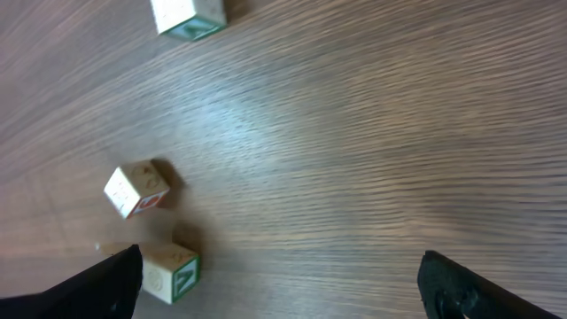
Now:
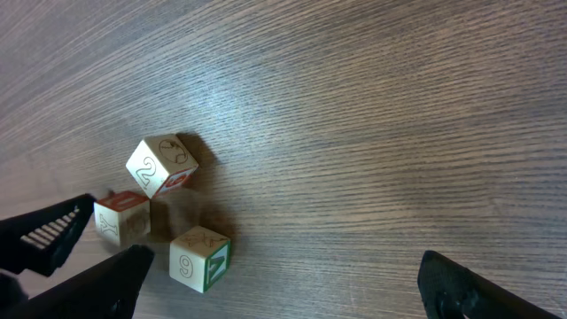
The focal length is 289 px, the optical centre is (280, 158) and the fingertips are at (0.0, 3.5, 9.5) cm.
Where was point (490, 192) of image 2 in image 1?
[405, 215]
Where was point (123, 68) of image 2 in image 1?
[106, 101]
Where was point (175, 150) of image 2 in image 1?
[147, 176]
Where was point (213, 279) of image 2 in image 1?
[182, 291]
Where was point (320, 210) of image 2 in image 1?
[270, 229]
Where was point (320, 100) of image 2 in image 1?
[265, 133]
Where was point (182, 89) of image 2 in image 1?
[154, 120]
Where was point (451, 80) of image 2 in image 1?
[367, 118]
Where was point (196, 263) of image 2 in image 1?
[164, 277]
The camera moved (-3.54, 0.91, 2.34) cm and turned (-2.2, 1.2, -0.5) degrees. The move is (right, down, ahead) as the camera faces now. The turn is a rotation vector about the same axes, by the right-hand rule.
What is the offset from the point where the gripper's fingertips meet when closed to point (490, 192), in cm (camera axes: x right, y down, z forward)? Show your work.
In image 1: (405, 215)
Lens distortion: small
With the camera's turn undone = (405, 215) rotated by (2.2, -1.2, 0.5) degrees = (397, 204)
Shift in x = 397 - 490 = -93 px
Pixels from centre = 397 - 280 = 117 px
Depth = (focal length · move right - pixels from centre · move ahead) / shift = (289 · (-3.54) - 117 · 2.34) / (-93) = (-1023.06 - 273.78) / (-93) = -1296.84 / (-93) = 13.9 cm
Right of the camera = (x - centre x) · depth / focal length = (490 - 280) · 13.9 / 289 = 10.1 cm
Down from the camera = (y - centre y) · depth / focal length = (192 - 158) · 13.9 / 289 = 1.6 cm
Offset = (right, down, depth) - fingertips = (10.1, 1.6, 13.9) - (0.0, 3.5, 9.5) = (10.1, -1.9, 4.4) cm
Between the fingers? no
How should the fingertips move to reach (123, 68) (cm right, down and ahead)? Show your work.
In image 1: (106, 101)
Lens distortion: small
With the camera's turn undone = (106, 101) rotated by (2.2, -1.2, 0.5) degrees = (97, 87)
Shift in x = 97 - 123 = -26 px
Pixels from centre = 97 - 280 = -183 px
Depth = (focal length · move right - pixels from centre · move ahead) / shift = (289 · (-3.54) - (-183) · 2.34) / (-26) = (-1023.06 - (-428.22)) / (-26) = -594.84 / (-26) = 22.9 cm
Right of the camera ≈ -12.7 cm
Down from the camera ≈ -7.2 cm
Offset = (right, down, depth) - fingertips = (-12.7, -7.2, 22.9) - (0.0, 3.5, 9.5) = (-12.7, -10.7, 13.4) cm
Between the fingers? no
